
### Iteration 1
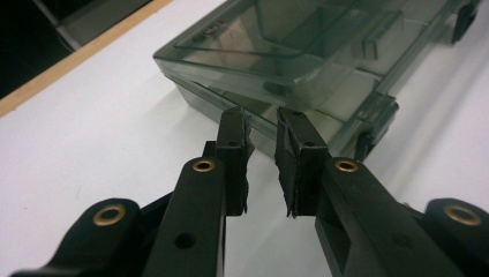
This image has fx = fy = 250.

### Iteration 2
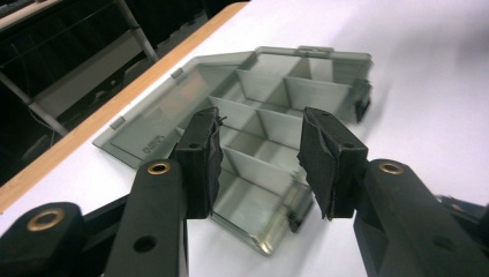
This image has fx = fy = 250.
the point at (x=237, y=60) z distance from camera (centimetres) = 37.2
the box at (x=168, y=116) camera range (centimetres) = 32.7
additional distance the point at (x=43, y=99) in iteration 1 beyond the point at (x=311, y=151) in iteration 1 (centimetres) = 18.7
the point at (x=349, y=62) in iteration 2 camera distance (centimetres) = 24.4
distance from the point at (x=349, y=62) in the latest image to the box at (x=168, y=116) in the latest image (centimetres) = 22.4
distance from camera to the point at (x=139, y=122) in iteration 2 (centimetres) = 33.3
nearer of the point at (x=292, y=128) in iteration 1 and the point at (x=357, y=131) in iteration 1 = point at (x=292, y=128) in iteration 1
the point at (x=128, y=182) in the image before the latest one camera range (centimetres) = 16.9
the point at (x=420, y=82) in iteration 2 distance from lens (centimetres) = 24.7
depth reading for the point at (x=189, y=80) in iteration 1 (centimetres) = 15.8
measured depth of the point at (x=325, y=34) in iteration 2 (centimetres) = 36.1
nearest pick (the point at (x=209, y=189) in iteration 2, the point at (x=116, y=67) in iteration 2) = point at (x=209, y=189) in iteration 2
